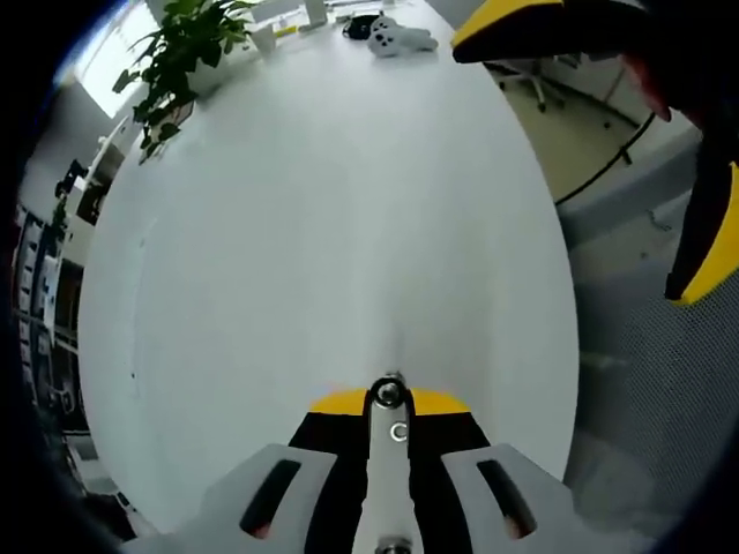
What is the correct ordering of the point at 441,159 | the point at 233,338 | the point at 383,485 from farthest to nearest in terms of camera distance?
1. the point at 441,159
2. the point at 233,338
3. the point at 383,485

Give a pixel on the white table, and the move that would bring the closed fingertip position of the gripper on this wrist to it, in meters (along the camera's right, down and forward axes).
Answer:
(323, 231), offset (-0.055, -0.099, 0.101)

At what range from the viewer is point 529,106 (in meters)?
1.145

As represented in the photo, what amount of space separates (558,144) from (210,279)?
5.718 ft

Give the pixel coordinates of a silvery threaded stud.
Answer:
(389, 394)

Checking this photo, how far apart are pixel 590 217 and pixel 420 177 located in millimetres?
187

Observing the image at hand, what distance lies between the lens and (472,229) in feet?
0.695

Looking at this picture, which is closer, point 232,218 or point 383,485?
point 383,485

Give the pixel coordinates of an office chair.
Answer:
(531, 81)

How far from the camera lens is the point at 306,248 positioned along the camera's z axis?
0.222 metres

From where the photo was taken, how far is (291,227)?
230 mm

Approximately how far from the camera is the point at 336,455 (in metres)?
0.060

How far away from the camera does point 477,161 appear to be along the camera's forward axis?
22.9 cm

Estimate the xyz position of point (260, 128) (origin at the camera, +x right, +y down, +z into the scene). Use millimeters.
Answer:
(-187, -232, 281)

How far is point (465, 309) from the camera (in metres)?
0.196

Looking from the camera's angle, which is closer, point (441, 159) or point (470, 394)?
point (470, 394)

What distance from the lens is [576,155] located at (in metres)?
1.021

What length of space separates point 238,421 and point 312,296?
0.157 m

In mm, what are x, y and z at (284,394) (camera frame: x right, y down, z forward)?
(-90, 101, 192)

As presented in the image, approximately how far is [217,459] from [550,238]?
43.8cm
